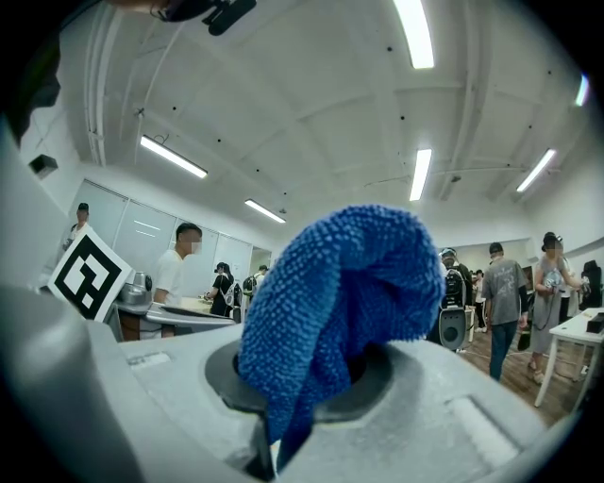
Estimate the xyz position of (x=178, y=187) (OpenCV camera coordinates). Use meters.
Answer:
(-2.866, -1.284, 2.555)

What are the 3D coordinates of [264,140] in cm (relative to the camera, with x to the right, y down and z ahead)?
(-73.7, -198.2, 235.4)

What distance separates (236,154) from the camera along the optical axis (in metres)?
2.63

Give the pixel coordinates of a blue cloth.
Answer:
(348, 293)

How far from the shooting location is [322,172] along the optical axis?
122.04 inches

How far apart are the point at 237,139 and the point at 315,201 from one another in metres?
2.71

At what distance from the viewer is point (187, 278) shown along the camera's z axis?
8.658 ft

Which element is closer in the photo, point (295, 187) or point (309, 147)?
point (309, 147)

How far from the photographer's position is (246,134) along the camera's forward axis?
2.21 metres

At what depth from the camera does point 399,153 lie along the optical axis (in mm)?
2216

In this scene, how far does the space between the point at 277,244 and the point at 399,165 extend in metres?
4.35

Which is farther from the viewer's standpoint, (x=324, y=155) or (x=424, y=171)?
(x=324, y=155)

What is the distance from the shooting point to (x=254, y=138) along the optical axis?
2298 mm

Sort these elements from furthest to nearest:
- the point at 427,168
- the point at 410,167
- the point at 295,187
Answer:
the point at 295,187 > the point at 410,167 > the point at 427,168

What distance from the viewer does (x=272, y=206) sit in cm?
443.2

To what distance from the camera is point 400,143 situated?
201.7 cm

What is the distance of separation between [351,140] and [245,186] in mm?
2789

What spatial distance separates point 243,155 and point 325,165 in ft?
5.94
